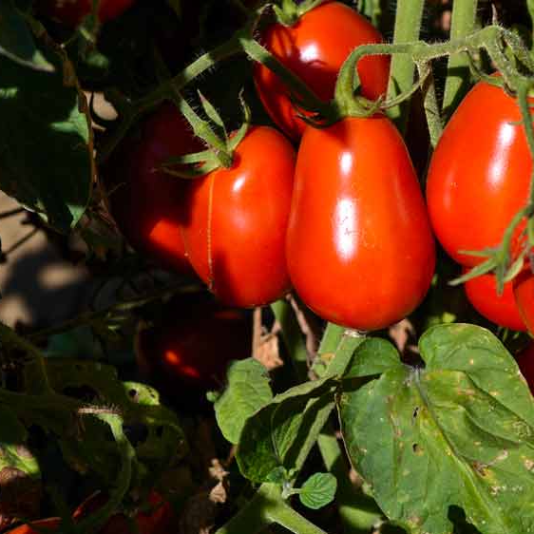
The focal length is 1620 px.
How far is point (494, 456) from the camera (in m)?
0.580
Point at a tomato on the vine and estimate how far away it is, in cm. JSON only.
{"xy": [359, 225], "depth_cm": 55.2}
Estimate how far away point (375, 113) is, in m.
0.556
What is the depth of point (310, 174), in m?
0.557
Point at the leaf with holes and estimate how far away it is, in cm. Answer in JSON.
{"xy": [451, 436], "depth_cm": 58.2}
